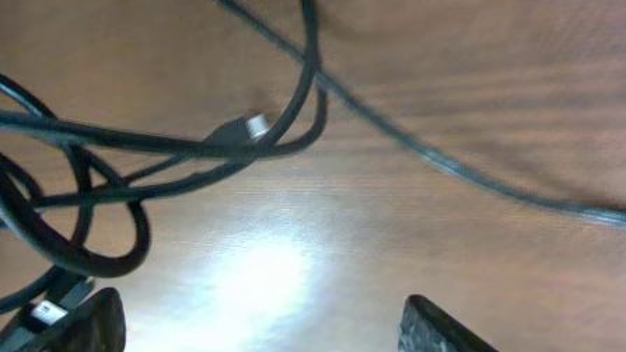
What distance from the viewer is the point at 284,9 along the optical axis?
269 mm

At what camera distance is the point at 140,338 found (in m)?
0.489

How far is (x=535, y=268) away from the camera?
9.30 inches

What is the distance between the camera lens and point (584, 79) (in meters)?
0.201

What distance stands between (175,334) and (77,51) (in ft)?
0.952

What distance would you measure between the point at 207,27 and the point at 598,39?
0.738 ft

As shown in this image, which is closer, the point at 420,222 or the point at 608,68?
the point at 608,68

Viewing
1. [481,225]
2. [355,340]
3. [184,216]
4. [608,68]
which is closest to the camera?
[608,68]

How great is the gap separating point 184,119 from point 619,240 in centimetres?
27.9

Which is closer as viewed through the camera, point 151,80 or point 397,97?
point 397,97

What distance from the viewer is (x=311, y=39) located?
26.5cm

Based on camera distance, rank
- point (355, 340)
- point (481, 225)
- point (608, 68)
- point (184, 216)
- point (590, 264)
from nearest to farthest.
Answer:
point (608, 68), point (590, 264), point (481, 225), point (355, 340), point (184, 216)

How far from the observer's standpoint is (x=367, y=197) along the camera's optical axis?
10.87 inches

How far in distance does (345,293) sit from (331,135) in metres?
0.107

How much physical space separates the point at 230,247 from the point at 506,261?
20.1 cm

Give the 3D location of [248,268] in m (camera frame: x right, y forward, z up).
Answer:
(-0.051, 0.355, -0.072)

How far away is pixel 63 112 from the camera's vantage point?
448mm

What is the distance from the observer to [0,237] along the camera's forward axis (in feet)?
2.170

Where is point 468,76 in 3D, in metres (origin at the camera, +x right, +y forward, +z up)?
(0.074, 0.225, 0.048)

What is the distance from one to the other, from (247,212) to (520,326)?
18.5cm

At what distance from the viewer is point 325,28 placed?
258 mm

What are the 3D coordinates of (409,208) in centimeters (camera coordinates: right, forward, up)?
(5.3, 26.3, -1.8)

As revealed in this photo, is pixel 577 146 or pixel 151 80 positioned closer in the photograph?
pixel 577 146
